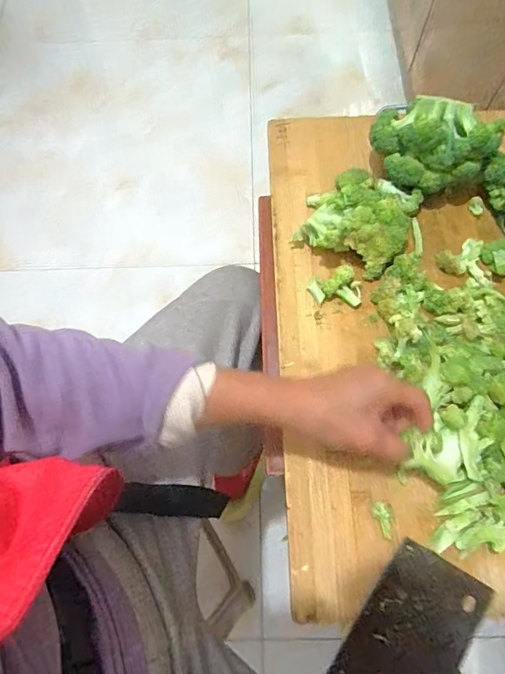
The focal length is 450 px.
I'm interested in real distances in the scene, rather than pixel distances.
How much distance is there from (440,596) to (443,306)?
278mm

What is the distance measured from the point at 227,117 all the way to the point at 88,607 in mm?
1296

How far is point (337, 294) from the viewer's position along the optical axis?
0.50 metres

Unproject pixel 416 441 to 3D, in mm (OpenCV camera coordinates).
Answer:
(145, 92, 399)

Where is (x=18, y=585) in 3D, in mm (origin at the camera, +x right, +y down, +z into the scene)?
(-105, 111, 202)

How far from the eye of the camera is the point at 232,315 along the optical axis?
1.740ft

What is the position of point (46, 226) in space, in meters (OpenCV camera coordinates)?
(-0.540, -0.288, 1.178)

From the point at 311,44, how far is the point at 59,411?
1.42 m

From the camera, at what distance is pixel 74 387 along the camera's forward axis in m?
0.31

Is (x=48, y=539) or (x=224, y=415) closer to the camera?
(x=48, y=539)

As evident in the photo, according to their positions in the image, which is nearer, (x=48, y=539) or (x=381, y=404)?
(x=48, y=539)

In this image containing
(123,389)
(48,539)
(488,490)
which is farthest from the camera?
(488,490)

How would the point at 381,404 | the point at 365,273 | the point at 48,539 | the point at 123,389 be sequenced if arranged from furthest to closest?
1. the point at 365,273
2. the point at 381,404
3. the point at 123,389
4. the point at 48,539

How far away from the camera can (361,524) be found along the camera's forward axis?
16.79 inches

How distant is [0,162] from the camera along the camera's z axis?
125.4 centimetres

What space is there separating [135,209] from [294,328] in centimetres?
82.6

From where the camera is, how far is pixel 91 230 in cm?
116.2

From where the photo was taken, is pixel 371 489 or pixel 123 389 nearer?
pixel 123 389

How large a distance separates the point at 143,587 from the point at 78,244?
38.14 inches

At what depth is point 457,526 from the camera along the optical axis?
1.386 feet

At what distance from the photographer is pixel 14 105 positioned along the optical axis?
1.32 m

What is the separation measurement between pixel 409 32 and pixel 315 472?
4.331 ft

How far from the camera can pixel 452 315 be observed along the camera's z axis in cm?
49.0
